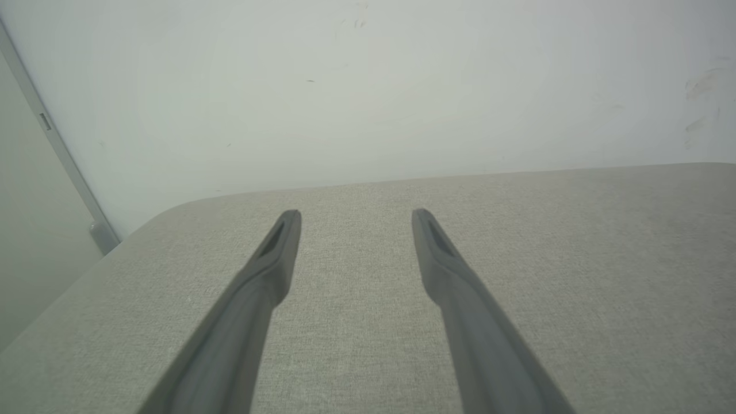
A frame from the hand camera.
Query: Depth comparison between the point at (171, 87) and the point at (147, 180): which is farther? Tell me briefly.
Result: the point at (147, 180)
Query: How far is the point at (418, 376) from where the picture was taken? Tell me briefly.
Result: 20.0cm, roughly.
Query: Order the point at (336, 48) and the point at (486, 202) by distance to the camera: which is closest? Tell me briefly.
Result: The point at (486, 202), I think.
Query: Which is farther out, the point at (237, 182) or the point at (163, 79)? Tell me briefly.
Result: The point at (237, 182) lies farther out.
Query: How distant is the point at (163, 79) from the point at (418, 376)? Tell me briefly.
Result: It's about 70.7cm.
Query: how far is the point at (147, 180) from the point at (336, 48) in real life
Tell me briefly.
Result: Around 56.9cm, point to point.
